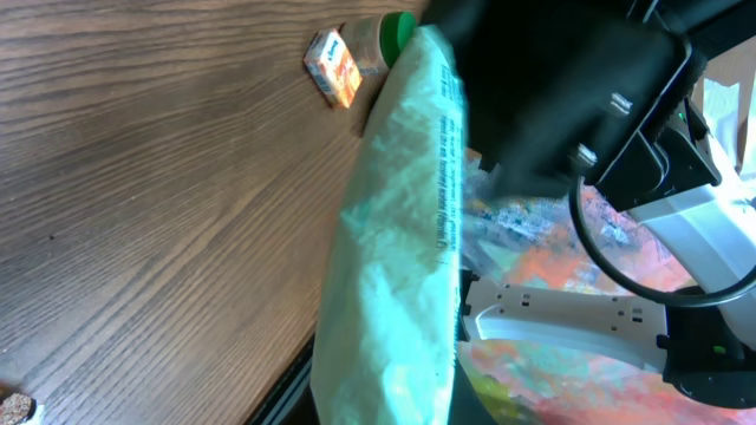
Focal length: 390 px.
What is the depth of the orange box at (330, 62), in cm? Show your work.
True size ≈ 7.7 cm
Opposite edges: (315, 38), (352, 98)
Size in pixels = √((352 − 315)² + (98 − 38)²) = 70 px
Depth = focal length × true size / size in pixels = 390 × 7.7 / 70 = 42.9 cm
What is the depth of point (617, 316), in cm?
38.5
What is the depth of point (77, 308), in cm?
24.7
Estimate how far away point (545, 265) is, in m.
1.019
